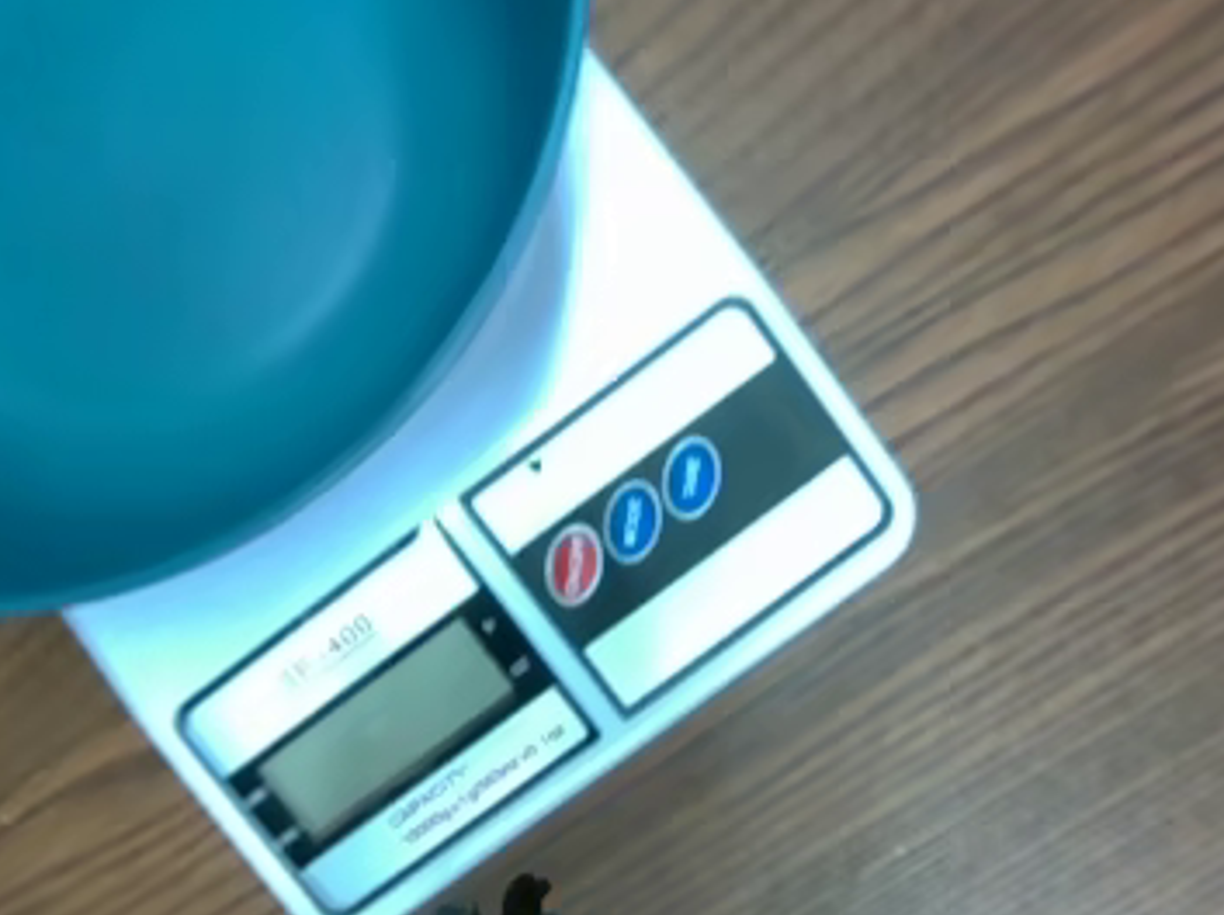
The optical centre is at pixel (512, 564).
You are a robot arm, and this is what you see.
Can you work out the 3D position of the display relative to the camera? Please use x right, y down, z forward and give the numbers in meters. (-0.027, 0.035, 0.229)
